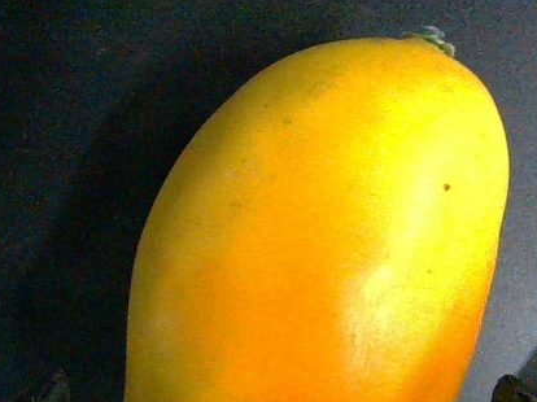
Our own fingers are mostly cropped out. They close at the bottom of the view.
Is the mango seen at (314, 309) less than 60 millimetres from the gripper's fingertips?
Yes

